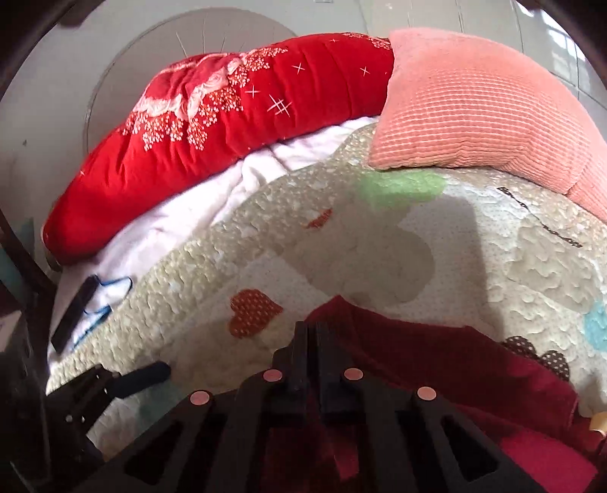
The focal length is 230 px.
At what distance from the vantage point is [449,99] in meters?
0.147

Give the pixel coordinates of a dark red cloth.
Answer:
(436, 364)

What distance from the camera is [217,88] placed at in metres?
0.251

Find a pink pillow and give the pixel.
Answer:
(486, 110)

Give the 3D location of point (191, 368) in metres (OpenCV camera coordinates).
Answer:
(-0.090, 0.078, 0.157)

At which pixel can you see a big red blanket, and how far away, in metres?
[213, 125], 0.270 metres

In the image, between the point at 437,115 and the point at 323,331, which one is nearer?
the point at 323,331

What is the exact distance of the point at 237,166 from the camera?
351mm

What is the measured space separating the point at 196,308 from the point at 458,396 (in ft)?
0.686

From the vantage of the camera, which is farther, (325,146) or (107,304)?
(325,146)

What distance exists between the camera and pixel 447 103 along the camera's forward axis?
15.0 cm

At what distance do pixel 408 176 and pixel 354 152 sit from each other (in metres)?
0.090

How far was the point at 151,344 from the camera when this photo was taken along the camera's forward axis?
17.7 cm

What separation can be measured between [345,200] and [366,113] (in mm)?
261

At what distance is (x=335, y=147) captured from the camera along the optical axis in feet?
1.051

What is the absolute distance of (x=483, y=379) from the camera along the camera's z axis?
0.315ft

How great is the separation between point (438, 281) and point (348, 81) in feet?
1.166

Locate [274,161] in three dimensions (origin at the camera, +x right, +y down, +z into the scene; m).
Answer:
(-0.047, -0.164, 0.328)

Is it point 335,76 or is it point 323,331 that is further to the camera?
point 335,76

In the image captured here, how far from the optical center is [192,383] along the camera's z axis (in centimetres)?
14.9
